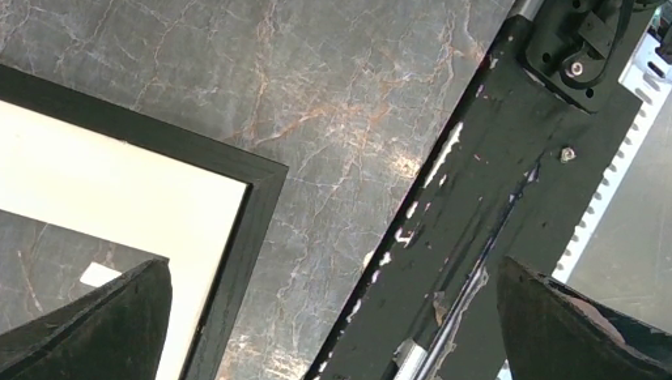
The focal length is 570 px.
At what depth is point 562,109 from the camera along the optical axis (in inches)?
14.35

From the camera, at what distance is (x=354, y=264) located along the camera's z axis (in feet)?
1.103

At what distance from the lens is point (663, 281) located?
0.405 meters

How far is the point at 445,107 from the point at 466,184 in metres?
0.050

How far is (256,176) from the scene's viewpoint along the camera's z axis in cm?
30.0

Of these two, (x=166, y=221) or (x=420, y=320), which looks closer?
(x=166, y=221)

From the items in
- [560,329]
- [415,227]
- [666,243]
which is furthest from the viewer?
[666,243]

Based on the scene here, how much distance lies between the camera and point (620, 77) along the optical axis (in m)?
0.366

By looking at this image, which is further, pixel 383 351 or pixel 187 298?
pixel 383 351

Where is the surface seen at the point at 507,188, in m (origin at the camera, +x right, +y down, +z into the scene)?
(0.109, -0.001, 0.359)

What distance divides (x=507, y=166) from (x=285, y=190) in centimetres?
14.3

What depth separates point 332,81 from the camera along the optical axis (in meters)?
0.321

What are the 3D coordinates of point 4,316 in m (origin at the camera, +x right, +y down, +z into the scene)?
(-0.167, 0.064, 0.282)

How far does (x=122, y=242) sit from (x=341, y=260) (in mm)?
122

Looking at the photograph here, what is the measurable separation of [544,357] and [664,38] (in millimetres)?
359

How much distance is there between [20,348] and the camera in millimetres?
87

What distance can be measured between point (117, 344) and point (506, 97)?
0.298 meters

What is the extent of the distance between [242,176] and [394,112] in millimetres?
98

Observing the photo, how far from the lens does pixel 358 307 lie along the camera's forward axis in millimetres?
339

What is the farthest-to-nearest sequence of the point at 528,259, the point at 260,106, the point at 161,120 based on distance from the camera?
1. the point at 528,259
2. the point at 260,106
3. the point at 161,120

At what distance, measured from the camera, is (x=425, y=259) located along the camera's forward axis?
34.8cm

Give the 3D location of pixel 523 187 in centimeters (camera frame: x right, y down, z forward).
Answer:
(12.0, -0.1, 36.1)

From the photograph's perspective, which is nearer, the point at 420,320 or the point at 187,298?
the point at 187,298
